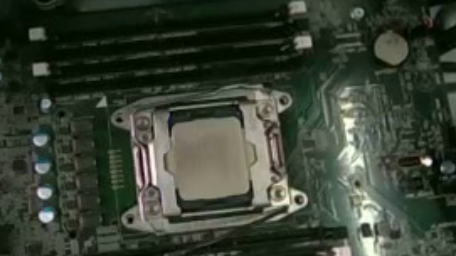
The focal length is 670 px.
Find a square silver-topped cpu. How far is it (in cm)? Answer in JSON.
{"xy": [209, 154], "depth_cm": 36.7}
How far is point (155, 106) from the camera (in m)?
0.375
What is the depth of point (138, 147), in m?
0.370
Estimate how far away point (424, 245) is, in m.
0.367
